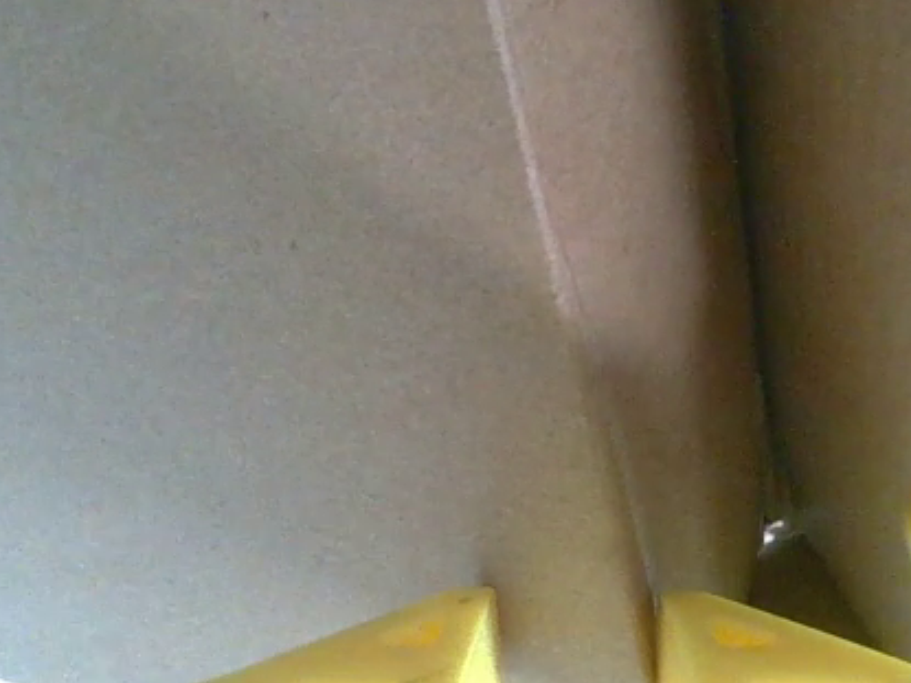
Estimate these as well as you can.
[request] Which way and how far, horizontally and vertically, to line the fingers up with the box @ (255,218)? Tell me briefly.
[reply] Shift it 2.7 cm left and 4.7 cm up.
